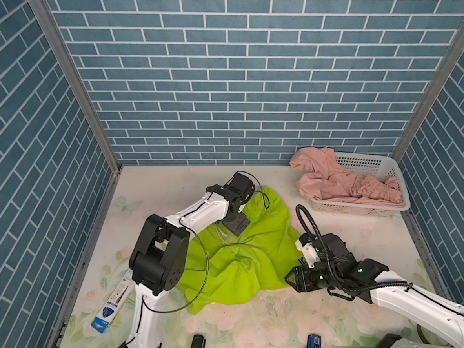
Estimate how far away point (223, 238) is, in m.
0.99
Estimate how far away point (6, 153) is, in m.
0.70
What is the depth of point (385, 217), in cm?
107.1
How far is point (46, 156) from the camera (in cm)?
84.2
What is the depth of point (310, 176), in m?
1.04
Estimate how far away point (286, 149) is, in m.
1.23
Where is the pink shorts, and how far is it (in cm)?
(319, 176), 110.2 cm
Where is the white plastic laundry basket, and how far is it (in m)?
(384, 166), 1.149 m
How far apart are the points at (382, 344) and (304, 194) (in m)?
0.49
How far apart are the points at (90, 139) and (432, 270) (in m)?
1.33
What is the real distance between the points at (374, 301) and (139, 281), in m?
0.48
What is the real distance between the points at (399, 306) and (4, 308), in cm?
87.5
